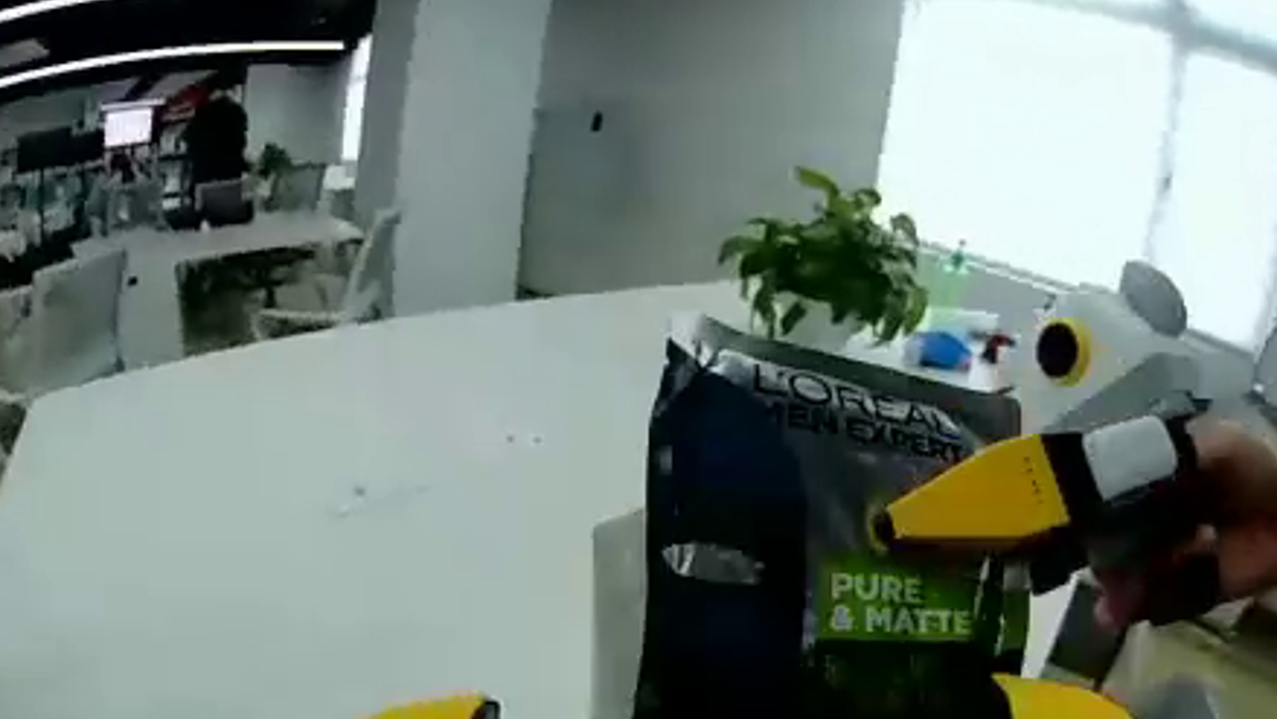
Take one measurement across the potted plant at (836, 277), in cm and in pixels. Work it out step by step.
Actual size ≈ 30.8 cm
Edge pixels: (778, 218), (893, 334)
Size in pixels = sqrt((893 - 778)^2 + (334 - 218)^2) = 163 px
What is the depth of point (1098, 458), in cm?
15.2
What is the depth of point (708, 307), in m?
1.471
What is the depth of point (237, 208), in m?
2.257
